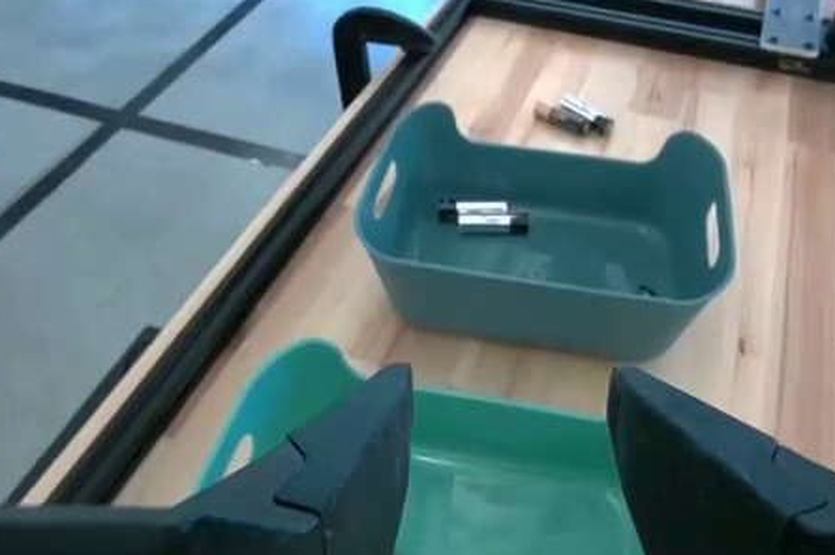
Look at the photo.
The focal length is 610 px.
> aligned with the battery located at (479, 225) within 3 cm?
No.
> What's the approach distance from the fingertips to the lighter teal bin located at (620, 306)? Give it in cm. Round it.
19 cm.
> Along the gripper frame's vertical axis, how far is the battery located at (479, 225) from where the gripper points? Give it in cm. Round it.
5 cm down.
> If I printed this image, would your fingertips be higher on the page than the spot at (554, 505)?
Yes.
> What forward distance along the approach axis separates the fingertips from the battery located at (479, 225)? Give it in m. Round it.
0.32 m.
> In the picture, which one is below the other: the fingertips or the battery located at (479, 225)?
The fingertips.
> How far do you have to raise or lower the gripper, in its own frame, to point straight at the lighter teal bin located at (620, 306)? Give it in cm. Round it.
6 cm down.
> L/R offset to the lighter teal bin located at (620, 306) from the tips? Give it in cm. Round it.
7 cm to the right.
